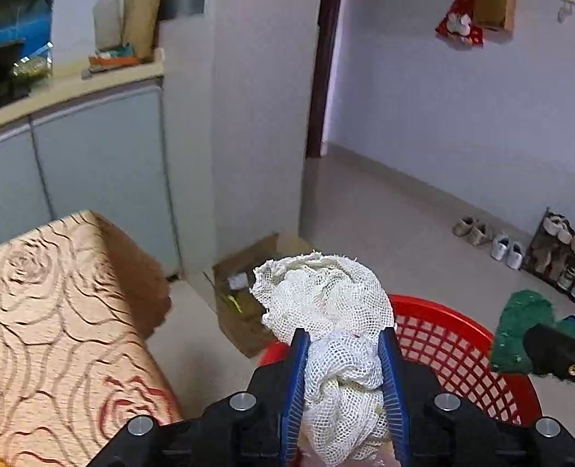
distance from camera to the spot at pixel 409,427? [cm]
6.6 cm.
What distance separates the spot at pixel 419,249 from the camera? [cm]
Approximately 146.5 cm.
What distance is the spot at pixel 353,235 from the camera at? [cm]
The camera is 154.0 cm from the spot at pixel 353,235.
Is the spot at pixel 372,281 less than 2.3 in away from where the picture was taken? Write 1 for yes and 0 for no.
0
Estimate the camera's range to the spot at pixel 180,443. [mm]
I'd say 68 mm.
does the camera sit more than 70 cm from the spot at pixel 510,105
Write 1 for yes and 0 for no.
1
